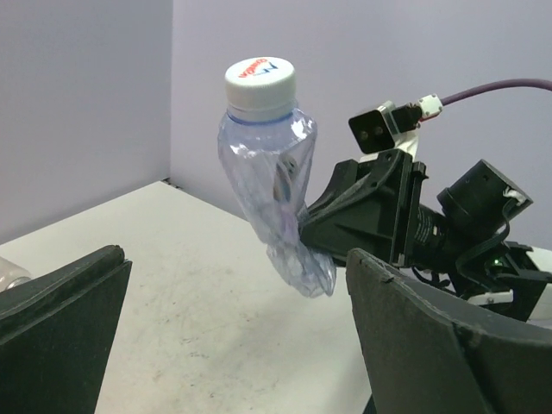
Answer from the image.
Q1. How far is the bottle located at (268,133) from the end effector fingertips in centimetres?
A1. 6.4 cm from the fingertips.

